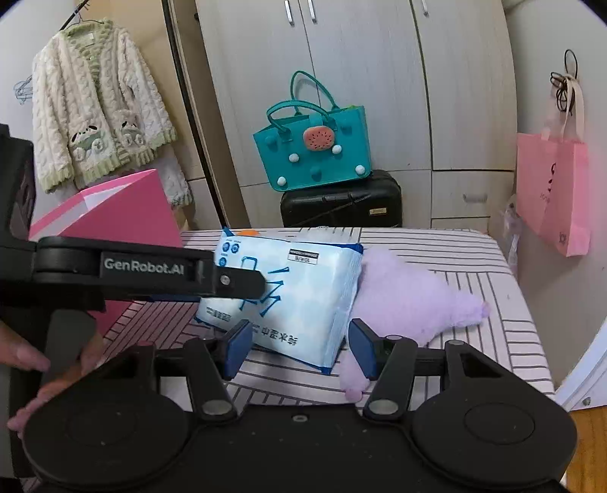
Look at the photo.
### So how far away from us is the lilac plush toy at pixel x=409, y=299 in this picture? In cm, please. A rough figure will do.
16 cm.

### Work out how far point x=208, y=247 is from the camera's viewpoint. In cm, please. A rough figure will do.
34 cm.

### What's the distance from my viewpoint to point x=133, y=256? In cm, please. A rough figure will do.
10 cm.

### Depth-wise, point x=108, y=353 or point x=398, y=171: which comes first?
Point x=108, y=353.

### Ranking point x=340, y=402 and point x=205, y=226 by distance from the camera, which comes out farther?
Point x=205, y=226.

